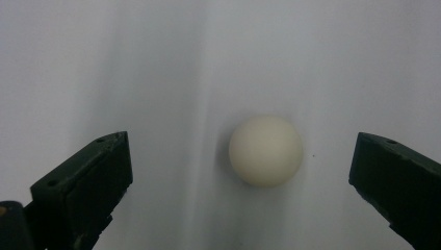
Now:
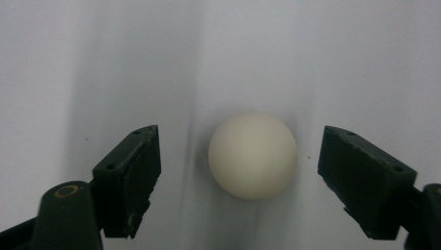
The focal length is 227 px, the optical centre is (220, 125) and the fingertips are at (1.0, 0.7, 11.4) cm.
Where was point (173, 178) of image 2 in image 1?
[189, 173]
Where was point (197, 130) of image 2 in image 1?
[213, 132]
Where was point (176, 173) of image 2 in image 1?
[192, 168]
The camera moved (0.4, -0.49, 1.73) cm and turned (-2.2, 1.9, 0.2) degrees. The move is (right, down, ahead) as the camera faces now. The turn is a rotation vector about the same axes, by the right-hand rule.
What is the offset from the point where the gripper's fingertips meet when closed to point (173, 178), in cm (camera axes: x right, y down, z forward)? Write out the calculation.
In image 1: (189, 173)
Lens distortion: small
With the camera's turn undone = (189, 173) rotated by (2.2, -1.9, -0.2) degrees = (182, 164)
Parallax in y = 164 − 178 = -14 px
Pixels from centre = 164 − 125 = 39 px
Depth = (focal length × move down − pixels from centre × move ahead) ÷ parallax = (227 × (-0.49) − 39 × 1.73) ÷ (-14) = (-111.23 − 67.47) ÷ (-14) = -178.7 ÷ (-14) = 12.8 cm
Right of the camera = (x − centre x) × depth ÷ focal length = (173 − 220) × 12.8 ÷ 227 = -2.7 cm
Down from the camera = (y − centre y) × depth ÷ focal length = (178 − 125) × 12.8 ÷ 227 = 3.0 cm
From the fingertips = (right, down, depth) − fingertips = (-2.7, 3.0, 12.8) − (1.0, 0.7, 11.4) = (-3.7, 2.3, 1.4) cm
If I closed now, would that point be between the fingertips? no
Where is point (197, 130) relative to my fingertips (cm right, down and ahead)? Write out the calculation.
In image 1: (213, 132)
Lens distortion: small
With the camera's turn undone = (213, 132) rotated by (2.2, -1.9, -0.2) degrees = (205, 123)
Parallax in x = 205 − 197 = 8 px, too small to triangulate
Estimated depth ≈ 13.5 cm
Right of the camera = (x − centre x) × depth ÷ focal length = (197 − 220) × 13.5 ÷ 227 = -1.4 cm
Down from the camera = (y − centre y) × depth ÷ focal length = (130 − 125) × 13.5 ÷ 227 = 0.3 cm
From the fingertips = (right, down, depth) − fingertips = (-1.4, 0.3, 13.5) − (1.0, 0.7, 11.4) = (-2.4, -0.4, 2.1) cm
If I closed now, would that point be between the fingertips? no
